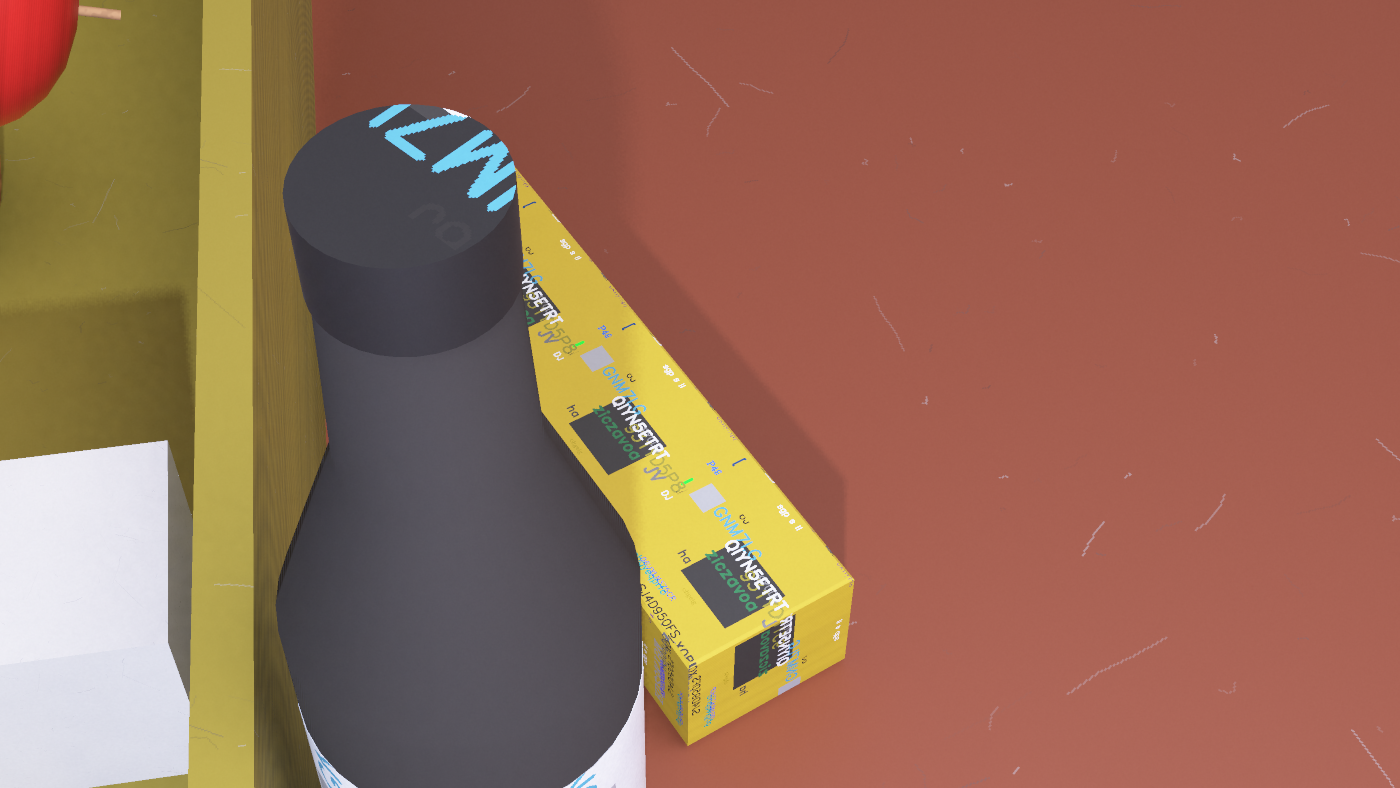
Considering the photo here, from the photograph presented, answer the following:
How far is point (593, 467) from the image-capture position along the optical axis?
1.562 feet

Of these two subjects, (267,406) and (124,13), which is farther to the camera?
(124,13)

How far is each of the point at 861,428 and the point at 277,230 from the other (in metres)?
0.163

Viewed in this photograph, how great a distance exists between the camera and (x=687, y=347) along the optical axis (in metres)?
0.547

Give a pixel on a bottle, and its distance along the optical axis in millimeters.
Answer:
(445, 489), 285 millimeters

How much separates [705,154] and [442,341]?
0.340 metres

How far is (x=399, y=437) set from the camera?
0.276 m

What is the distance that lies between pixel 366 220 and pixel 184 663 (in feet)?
0.691

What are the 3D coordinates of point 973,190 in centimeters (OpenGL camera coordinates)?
(8.0, 5.9, -58.6)

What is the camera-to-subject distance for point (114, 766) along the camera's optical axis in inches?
17.80

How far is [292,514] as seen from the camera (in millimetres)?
427

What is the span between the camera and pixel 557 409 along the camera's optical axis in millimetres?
487

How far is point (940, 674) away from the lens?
0.482m

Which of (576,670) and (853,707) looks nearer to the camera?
(576,670)

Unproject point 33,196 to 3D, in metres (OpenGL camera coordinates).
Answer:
(-0.191, 0.057, -0.576)

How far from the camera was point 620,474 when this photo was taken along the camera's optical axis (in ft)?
1.558

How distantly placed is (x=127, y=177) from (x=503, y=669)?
324 millimetres
